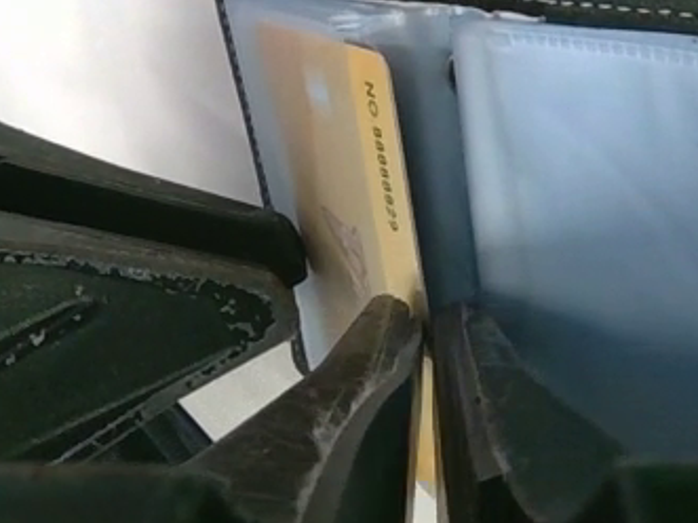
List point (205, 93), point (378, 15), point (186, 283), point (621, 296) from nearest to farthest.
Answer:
point (621, 296) → point (378, 15) → point (186, 283) → point (205, 93)

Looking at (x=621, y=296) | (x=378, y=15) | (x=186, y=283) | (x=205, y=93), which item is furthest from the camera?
(x=205, y=93)

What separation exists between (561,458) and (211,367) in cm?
10.5

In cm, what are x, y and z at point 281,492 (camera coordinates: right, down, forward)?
(-0.5, 1.8, 7.3)

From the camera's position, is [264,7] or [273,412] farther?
[264,7]

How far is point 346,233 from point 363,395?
2.86 inches

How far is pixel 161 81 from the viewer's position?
10.51 inches

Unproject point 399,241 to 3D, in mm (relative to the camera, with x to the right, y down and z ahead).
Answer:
(9, -3, 151)

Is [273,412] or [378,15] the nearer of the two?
[273,412]

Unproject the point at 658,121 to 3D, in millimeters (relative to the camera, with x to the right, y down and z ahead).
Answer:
(37, -17, 105)

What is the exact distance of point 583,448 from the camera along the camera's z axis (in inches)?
3.29

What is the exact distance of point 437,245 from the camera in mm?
149

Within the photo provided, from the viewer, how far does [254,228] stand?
0.630ft

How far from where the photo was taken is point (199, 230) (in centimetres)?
19.1

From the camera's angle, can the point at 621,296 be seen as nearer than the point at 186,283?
Yes

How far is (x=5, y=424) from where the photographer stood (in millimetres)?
176

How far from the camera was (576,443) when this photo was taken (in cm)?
8.5

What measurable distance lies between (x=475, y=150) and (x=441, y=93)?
11mm

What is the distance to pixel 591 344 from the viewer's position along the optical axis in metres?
0.130

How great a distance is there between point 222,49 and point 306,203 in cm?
5.9

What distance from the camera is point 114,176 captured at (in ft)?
0.635

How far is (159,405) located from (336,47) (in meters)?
0.076

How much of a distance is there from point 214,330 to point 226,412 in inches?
5.98
